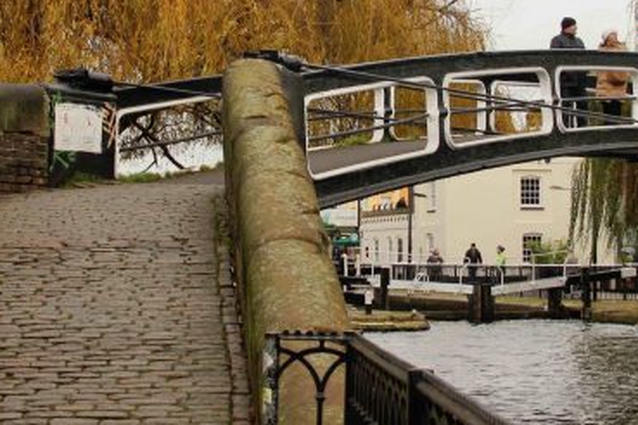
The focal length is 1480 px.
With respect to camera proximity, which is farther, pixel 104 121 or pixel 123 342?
pixel 104 121

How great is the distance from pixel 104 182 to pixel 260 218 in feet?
23.5

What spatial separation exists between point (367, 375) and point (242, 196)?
421cm

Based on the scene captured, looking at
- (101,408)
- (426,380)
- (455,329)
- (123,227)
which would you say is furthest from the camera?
(455,329)

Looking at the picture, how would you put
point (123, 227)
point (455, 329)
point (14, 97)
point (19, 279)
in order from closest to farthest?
point (19, 279)
point (123, 227)
point (14, 97)
point (455, 329)

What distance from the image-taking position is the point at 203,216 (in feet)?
38.2

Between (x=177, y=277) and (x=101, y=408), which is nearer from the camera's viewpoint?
(x=101, y=408)

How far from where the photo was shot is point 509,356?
2274 centimetres

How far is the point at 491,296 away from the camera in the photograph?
37.5 meters

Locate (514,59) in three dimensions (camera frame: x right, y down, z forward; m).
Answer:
(2.20, -1.72, 16.64)

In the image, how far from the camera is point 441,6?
21029 mm

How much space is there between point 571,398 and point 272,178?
8304mm

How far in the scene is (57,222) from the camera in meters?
11.4

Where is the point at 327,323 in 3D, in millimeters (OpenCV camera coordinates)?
(39, 492, 6617)

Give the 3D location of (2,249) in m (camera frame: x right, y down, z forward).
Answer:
(-2.19, 0.25, 10.32)

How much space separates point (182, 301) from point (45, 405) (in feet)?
6.48

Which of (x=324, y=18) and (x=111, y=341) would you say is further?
(x=324, y=18)

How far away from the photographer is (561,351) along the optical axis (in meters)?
23.6

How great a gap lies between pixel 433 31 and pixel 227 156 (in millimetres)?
10202

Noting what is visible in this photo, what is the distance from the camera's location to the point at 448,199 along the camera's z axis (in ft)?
189

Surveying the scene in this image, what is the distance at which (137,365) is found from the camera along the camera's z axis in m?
7.57

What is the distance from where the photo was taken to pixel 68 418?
6785 millimetres

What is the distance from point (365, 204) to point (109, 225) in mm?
61543
